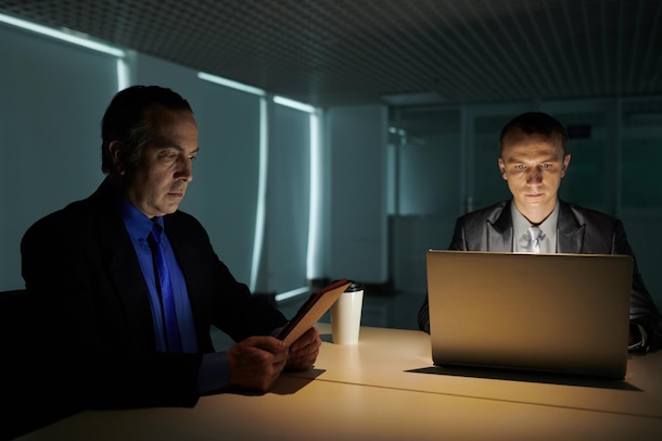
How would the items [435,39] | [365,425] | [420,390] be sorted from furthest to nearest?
[435,39] → [420,390] → [365,425]

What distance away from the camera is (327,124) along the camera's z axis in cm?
849

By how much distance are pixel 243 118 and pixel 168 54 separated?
158cm

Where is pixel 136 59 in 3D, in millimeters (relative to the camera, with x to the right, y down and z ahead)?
(-1652, -1366, 5048)

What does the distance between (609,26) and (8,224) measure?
4.49 meters

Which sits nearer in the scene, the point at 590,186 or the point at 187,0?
the point at 187,0

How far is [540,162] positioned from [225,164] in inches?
178

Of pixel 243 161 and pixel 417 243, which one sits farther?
pixel 417 243

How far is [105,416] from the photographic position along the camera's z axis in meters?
1.22

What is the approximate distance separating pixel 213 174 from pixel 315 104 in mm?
2479

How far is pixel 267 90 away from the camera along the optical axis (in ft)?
23.1

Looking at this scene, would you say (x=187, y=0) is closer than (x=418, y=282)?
Yes

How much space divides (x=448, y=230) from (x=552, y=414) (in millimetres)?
6971

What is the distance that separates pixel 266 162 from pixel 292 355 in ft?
18.9

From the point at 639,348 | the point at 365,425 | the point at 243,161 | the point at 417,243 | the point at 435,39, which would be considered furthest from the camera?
the point at 417,243

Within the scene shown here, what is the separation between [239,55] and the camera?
5.26 m

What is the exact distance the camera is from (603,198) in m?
7.59

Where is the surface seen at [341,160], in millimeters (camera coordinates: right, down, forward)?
(144, -842, 8331)

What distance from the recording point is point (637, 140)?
743 centimetres

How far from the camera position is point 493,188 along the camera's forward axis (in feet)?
26.1

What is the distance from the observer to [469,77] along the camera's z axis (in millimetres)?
6143

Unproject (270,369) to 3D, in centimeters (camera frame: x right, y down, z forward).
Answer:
(-14, 34, 136)

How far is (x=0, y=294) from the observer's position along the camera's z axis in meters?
1.48
